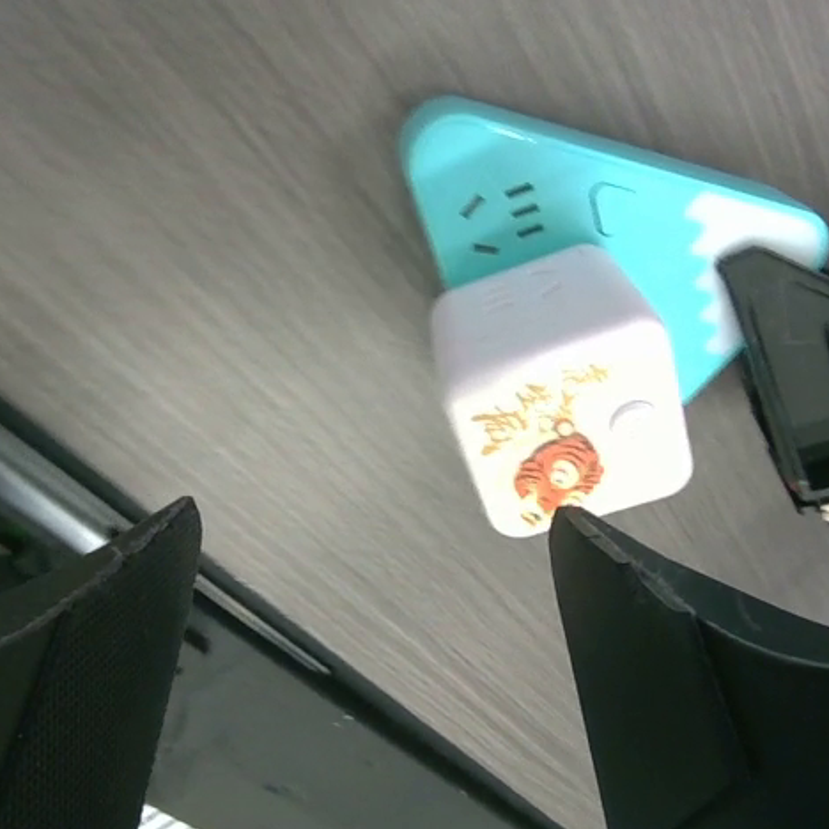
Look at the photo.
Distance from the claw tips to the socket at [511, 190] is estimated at 10.6 cm.
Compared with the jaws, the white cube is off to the right.
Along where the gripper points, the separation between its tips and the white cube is 3.4 cm.
